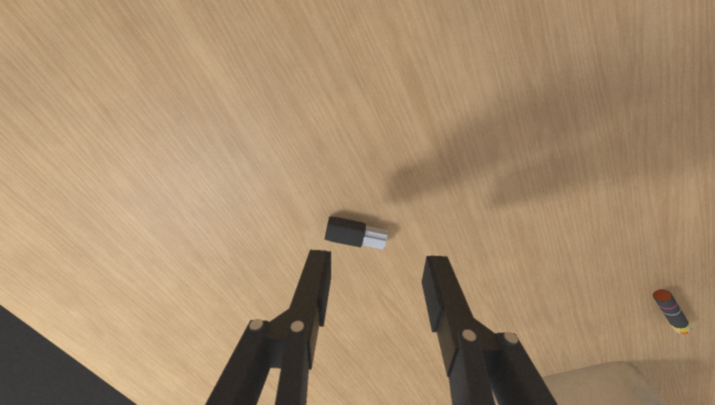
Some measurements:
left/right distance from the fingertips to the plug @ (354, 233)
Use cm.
Maybe 1.4 centimeters to the left.
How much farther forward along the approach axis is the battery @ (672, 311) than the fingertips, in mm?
36 millimeters or so.
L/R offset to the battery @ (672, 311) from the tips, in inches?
Maybe 8.5 inches to the right.
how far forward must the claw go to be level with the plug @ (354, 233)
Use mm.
It's 37 millimeters.
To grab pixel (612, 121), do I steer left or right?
Hmm, right.
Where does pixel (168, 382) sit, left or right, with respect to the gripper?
Confirmed: left.
